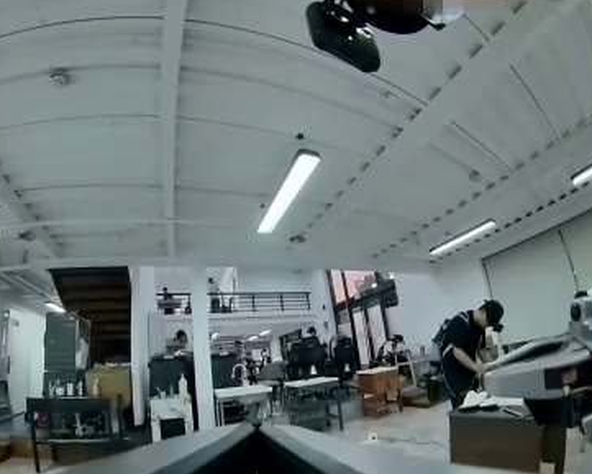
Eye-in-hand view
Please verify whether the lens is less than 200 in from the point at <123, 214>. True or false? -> true
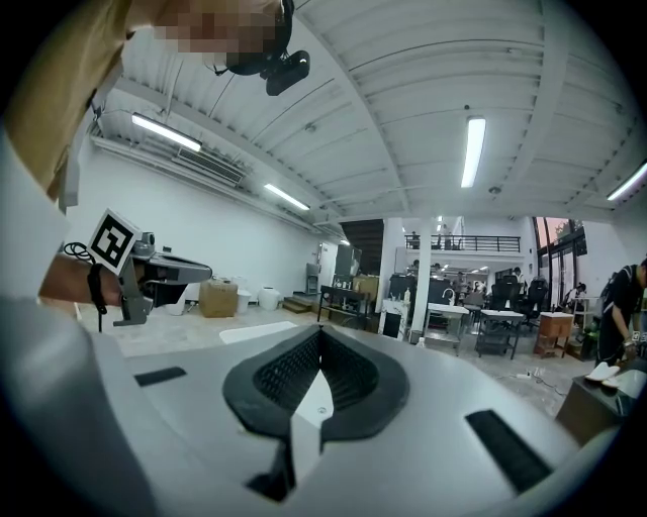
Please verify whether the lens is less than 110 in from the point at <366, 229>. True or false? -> false
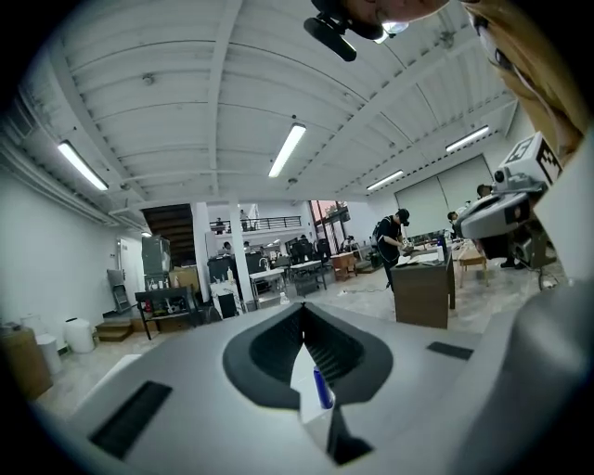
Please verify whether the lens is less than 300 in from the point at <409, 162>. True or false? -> true
